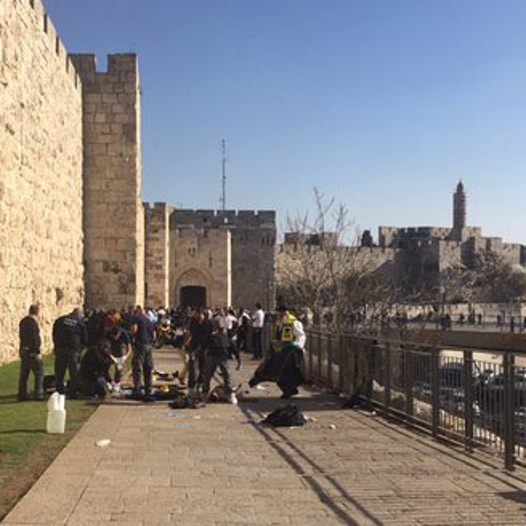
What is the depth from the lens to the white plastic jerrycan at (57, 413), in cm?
794.1
